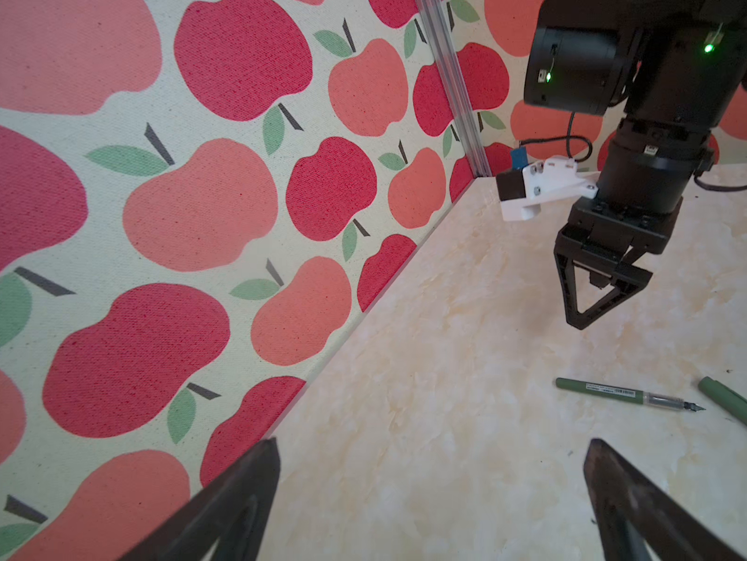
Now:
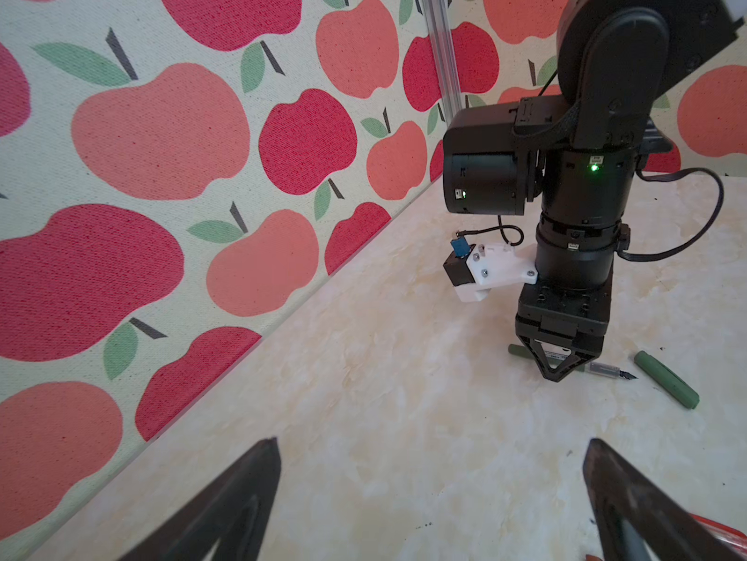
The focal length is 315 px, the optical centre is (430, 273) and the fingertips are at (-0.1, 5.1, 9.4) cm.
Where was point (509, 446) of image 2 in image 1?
[571, 493]
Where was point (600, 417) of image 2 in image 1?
[668, 456]
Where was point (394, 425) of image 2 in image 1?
[447, 473]
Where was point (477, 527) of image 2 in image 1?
out of view
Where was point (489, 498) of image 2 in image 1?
[556, 554]
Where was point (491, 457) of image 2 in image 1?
[552, 506]
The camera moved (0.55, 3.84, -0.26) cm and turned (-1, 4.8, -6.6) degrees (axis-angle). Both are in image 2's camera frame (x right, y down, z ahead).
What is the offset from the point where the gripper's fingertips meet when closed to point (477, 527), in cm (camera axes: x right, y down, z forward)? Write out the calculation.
Same point in image 1: out of view, so can't triangulate
Estimated depth ≈ 25.8 cm
Right of the camera ≈ 3.9 cm
Down from the camera ≈ 19.5 cm
Offset = (right, down, depth) - fingertips = (3.9, 19.5, 25.8) - (-0.1, 5.1, 9.4) = (4.0, 14.4, 16.4) cm
If I closed now, would that point be between the fingertips? no
